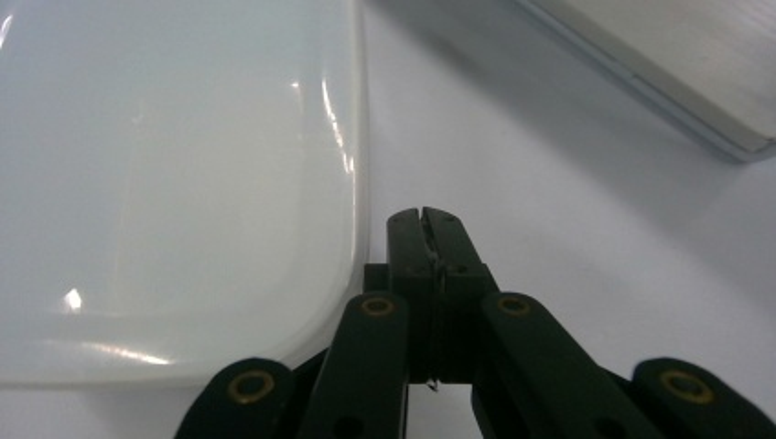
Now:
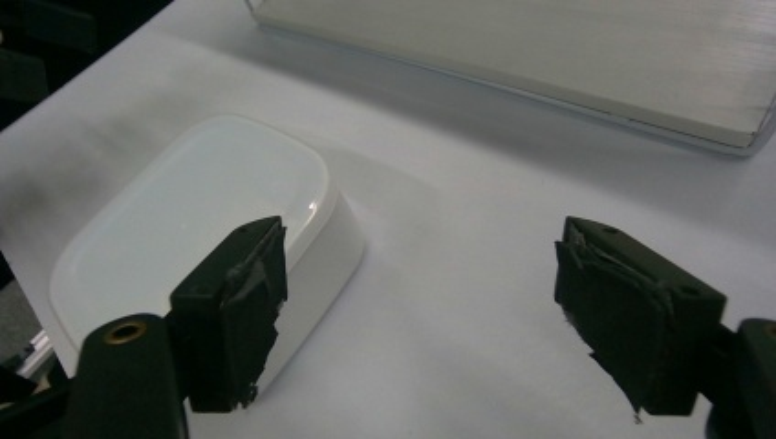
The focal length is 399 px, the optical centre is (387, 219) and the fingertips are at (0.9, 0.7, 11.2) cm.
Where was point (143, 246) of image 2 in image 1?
out of view
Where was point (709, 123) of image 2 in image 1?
[726, 111]
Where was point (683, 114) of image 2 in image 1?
[701, 89]
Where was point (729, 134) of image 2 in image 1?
[742, 131]
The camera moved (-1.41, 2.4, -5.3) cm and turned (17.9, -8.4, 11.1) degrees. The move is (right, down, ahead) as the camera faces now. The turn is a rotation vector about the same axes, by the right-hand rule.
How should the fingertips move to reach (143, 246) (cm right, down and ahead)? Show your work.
Match in image 1: out of view, so can't triangulate
Depth ≈ 18.0 cm
Right of the camera = (x − centre x) × depth / focal length = (143 − 387) × 18.0 / 399 = -11.0 cm
Down from the camera = (y − centre y) × depth / focal length = (246 − 219) × 18.0 / 399 = 1.2 cm
From the fingertips = (right, down, depth) − fingertips = (-11.0, 1.2, 18.0) − (0.9, 0.7, 11.2) = (-11.9, 0.5, 6.8) cm
Would closing now pinch that exact spot? no
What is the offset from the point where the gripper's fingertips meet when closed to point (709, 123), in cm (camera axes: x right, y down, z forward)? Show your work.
Match in image 1: (726, 111)
Lens distortion: small
Corrected for the turn = (726, 111) rotated by (-17.9, 8.4, -11.1) degrees = (795, 158)
Parallax in x = 795 − 709 = 86 px
Pixels from centre = 795 − 387 = 408 px
Depth = (focal length × move right − pixels from centre × move ahead) / parallax = (399 × (-1.41) − 408 × (-5.3)) / 86 = (-562.59 − (-2162.4)) / 86 = 1599.81 / 86 = 18.6 cm
Right of the camera ≈ 15.2 cm
Down from the camera ≈ -4.5 cm
From the fingertips = (right, down, depth) − fingertips = (15.2, -4.5, 18.6) − (0.9, 0.7, 11.2) = (14.3, -5.2, 7.4) cm
Would closing now pinch that exact spot? no
